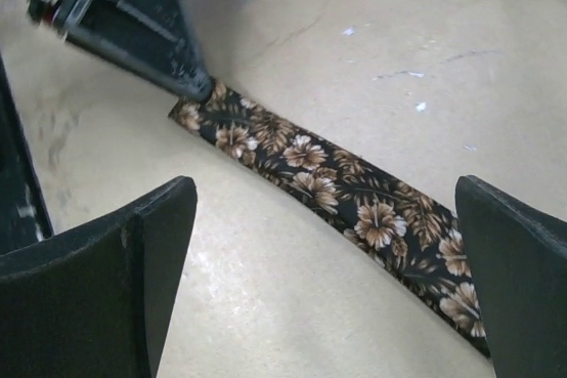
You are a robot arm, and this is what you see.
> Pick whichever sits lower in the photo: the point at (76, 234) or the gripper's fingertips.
The point at (76, 234)
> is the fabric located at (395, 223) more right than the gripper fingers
Yes
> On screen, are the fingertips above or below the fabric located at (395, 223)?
Above
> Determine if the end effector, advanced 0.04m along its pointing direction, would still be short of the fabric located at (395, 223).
No
